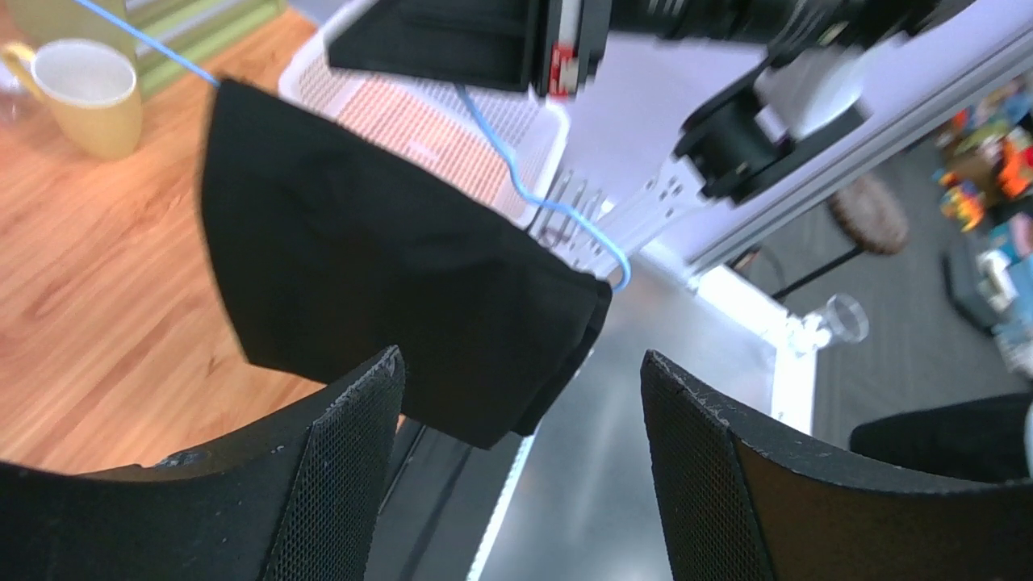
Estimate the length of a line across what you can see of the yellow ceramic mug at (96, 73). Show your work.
True size ≈ 8.9 cm
Edges: (51, 112), (121, 53)
Size in pixels = √((121 − 51)² + (112 − 53)²) = 92 px
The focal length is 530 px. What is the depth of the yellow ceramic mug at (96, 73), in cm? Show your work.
Distance from the camera = focal length × true size / size in pixels = 530 × 8.9 / 92 = 51.3 cm
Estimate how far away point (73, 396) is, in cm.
48.9
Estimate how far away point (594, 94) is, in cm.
76.8
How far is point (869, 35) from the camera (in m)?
0.230
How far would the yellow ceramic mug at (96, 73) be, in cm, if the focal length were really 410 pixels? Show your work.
Distance from the camera = focal length × true size / size in pixels = 410 × 8.9 / 92 = 39.7 cm
